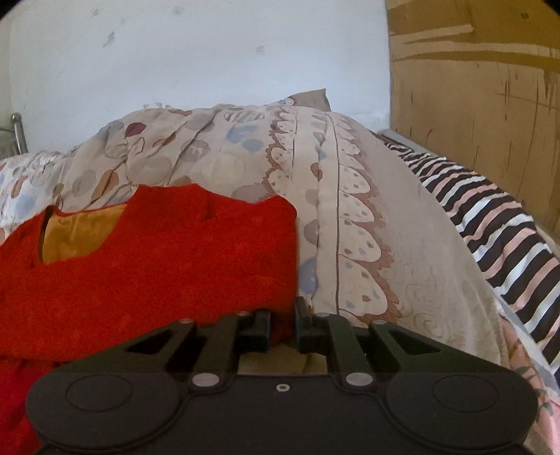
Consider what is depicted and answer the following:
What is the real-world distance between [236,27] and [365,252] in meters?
1.209

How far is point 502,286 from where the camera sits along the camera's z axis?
21.1 centimetres

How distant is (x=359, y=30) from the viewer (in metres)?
0.868

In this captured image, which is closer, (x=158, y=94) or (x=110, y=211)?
(x=110, y=211)

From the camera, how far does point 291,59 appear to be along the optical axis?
3.162 feet

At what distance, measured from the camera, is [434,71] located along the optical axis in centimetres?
64.3

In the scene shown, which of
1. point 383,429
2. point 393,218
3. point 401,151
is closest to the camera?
point 383,429

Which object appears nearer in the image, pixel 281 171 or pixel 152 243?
pixel 152 243

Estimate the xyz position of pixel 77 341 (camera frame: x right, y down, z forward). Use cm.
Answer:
(-12.2, 5.9, 11.2)

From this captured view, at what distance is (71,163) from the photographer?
1.176 ft

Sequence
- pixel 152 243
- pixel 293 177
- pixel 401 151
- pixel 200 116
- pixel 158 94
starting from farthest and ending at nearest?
pixel 158 94 > pixel 401 151 > pixel 200 116 > pixel 293 177 > pixel 152 243

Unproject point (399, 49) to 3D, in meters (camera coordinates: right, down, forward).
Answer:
(0.503, -0.834, 0.816)

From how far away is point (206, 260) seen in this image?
0.531ft

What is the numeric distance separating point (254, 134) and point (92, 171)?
0.283 m

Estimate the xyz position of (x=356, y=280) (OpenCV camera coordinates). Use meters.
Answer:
(0.051, 0.026, 0.176)

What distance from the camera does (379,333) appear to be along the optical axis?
80 millimetres

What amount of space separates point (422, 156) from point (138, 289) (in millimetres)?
560

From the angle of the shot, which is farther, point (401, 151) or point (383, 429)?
point (401, 151)

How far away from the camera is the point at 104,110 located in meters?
1.019

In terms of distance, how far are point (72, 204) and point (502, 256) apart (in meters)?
0.594

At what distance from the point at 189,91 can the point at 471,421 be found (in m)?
1.333

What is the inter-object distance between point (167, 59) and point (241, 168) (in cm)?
109.2

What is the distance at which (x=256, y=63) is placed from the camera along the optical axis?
97.1 centimetres
